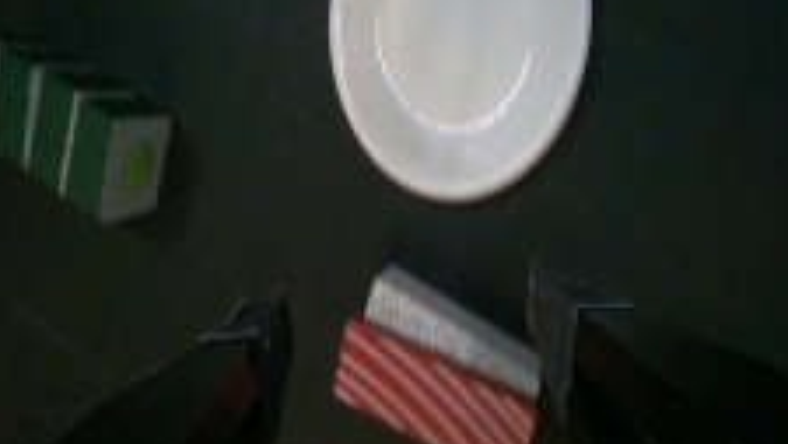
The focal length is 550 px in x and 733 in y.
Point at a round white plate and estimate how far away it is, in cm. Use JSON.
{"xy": [464, 15], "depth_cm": 19.9}
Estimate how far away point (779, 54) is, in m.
0.174
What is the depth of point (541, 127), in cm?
19.3
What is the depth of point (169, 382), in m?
0.097
